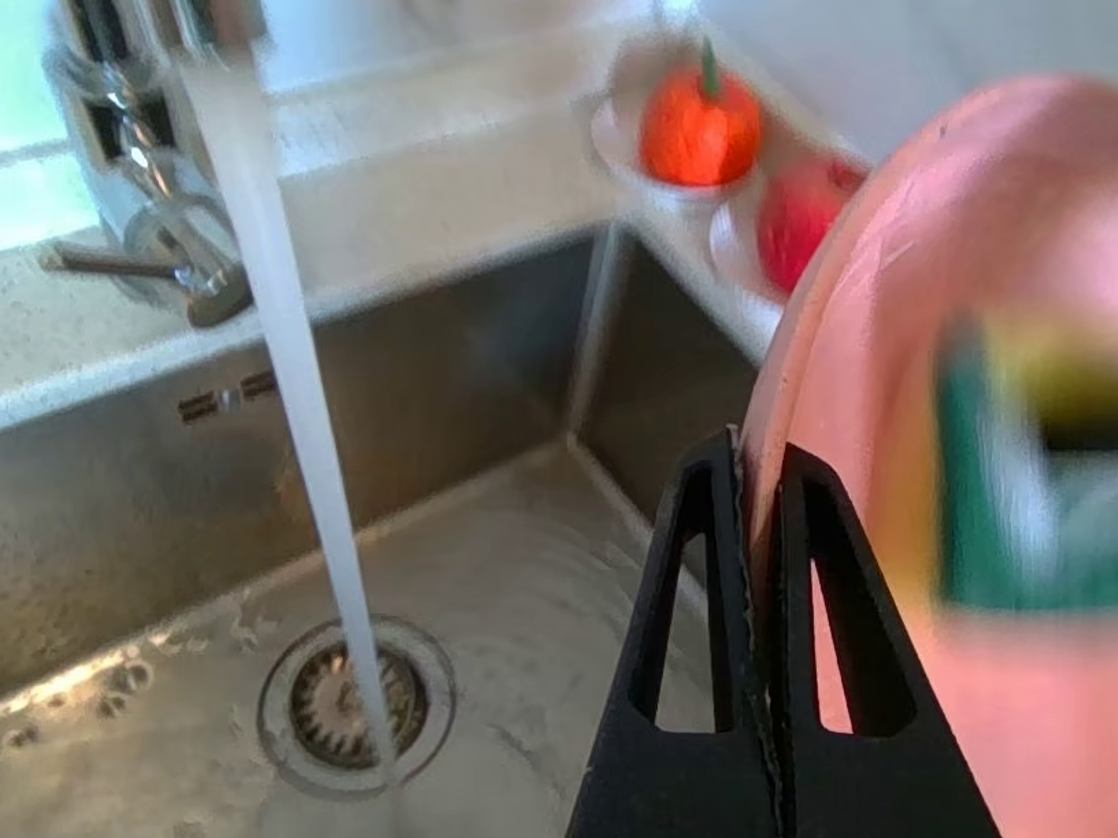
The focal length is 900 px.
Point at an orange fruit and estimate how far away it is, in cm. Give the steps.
Location: (698, 130)
Endpoints: (689, 191), (714, 66)
Apparent size = √((714 − 689)² + (191 − 66)²) = 127 px
Real size ≈ 7.6 cm
Distance = focal length × real size ÷ apparent size = 900 × 7.6 ÷ 127 = 53.9 cm
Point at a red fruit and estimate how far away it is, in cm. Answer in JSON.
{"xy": [803, 219], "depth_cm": 50.3}
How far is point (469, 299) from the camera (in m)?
0.53
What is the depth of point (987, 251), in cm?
18.5
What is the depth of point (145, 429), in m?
0.45
